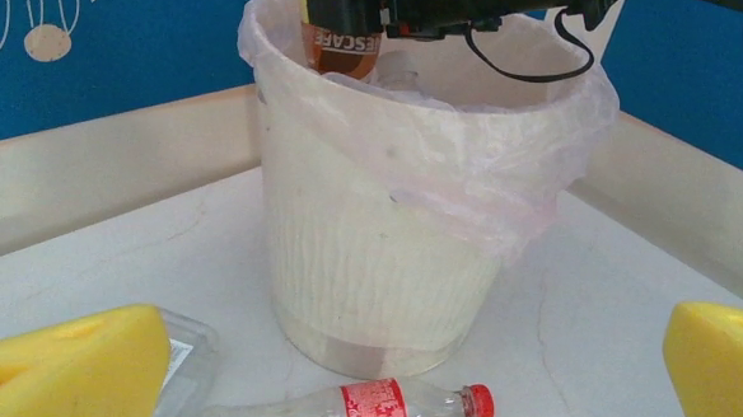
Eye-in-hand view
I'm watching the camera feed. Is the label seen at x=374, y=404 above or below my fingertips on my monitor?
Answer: below
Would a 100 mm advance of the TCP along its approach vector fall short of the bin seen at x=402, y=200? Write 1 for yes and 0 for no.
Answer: 1
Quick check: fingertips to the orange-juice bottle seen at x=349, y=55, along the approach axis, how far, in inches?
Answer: 11.2
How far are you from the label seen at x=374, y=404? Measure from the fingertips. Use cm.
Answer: 32.7
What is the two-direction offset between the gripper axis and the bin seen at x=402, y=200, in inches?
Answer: left: 0.2; down: 3.6
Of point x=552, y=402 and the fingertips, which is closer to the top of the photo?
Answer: the fingertips
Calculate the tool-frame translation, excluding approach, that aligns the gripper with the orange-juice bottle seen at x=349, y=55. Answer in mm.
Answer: left: 46; down: 28
